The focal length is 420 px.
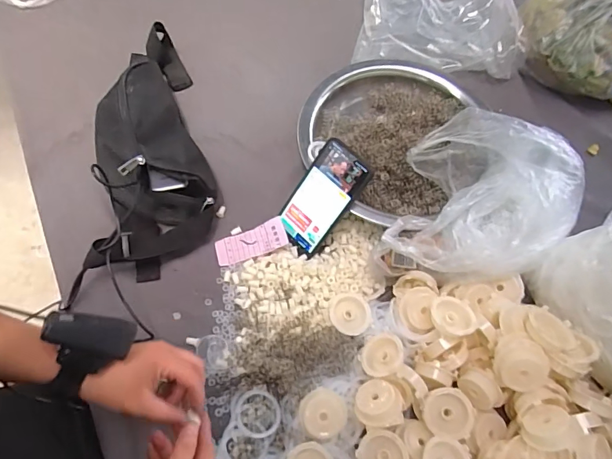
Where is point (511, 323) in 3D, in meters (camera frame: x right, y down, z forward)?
(0.237, 0.108, 0.486)

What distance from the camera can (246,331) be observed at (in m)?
0.540

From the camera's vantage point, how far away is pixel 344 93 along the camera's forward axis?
0.684 meters

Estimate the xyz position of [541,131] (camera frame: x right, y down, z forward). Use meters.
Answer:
(0.312, -0.130, 0.558)

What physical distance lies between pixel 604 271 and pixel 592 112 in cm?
45.5

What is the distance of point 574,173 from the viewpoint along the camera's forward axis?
1.808 feet

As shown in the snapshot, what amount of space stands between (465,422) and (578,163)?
14.33 inches

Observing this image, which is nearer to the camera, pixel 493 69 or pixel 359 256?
pixel 359 256

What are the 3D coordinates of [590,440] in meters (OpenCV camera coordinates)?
(0.287, 0.213, 0.423)

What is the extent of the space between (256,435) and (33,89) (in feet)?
5.484

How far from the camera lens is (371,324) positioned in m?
0.541

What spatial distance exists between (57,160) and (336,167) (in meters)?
0.429

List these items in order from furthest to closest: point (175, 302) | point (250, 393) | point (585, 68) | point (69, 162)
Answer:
point (585, 68) → point (69, 162) → point (175, 302) → point (250, 393)

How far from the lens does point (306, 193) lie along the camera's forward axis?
581 millimetres

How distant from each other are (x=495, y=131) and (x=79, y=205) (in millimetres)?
590

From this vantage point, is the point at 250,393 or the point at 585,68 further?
the point at 585,68

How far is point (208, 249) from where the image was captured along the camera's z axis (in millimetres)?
601

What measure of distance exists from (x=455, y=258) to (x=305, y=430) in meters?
0.261

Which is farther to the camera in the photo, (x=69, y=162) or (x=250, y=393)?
(x=69, y=162)

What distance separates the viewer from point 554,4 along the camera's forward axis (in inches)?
28.82

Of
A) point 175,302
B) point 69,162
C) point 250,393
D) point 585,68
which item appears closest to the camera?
point 250,393

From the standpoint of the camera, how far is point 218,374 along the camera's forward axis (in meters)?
0.524

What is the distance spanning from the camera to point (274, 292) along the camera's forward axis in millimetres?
569
